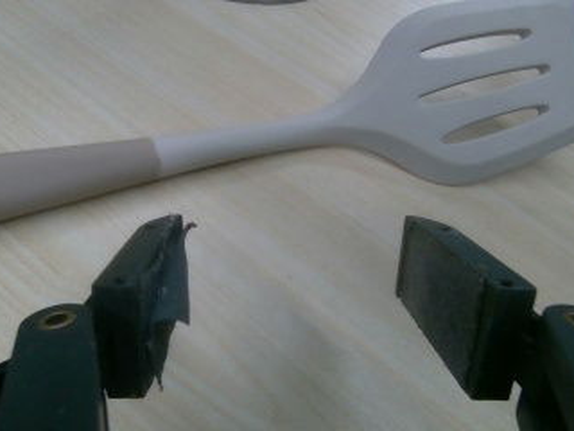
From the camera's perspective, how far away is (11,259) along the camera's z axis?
4.95 inches

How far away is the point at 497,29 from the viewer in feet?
0.58

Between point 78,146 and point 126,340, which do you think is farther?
point 78,146

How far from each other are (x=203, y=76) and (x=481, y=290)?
0.524ft

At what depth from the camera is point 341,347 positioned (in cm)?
13.7

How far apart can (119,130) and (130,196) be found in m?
0.03

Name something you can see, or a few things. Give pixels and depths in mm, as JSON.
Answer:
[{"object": "spatula", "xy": [253, 149], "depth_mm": 165}]

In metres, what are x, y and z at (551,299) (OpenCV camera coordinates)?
(0.107, 0.034, 0.167)

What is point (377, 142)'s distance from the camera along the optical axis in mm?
181

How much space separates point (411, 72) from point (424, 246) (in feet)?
0.37

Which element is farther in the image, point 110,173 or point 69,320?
point 110,173

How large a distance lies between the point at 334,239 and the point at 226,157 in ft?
0.18

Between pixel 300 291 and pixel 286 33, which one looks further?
pixel 286 33

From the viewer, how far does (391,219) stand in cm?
16.9

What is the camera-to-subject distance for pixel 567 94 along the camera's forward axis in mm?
182

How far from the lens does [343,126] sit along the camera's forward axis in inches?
7.03

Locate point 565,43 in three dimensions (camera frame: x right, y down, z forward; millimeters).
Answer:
(120, -74, 178)

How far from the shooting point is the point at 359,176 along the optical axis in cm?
17.7
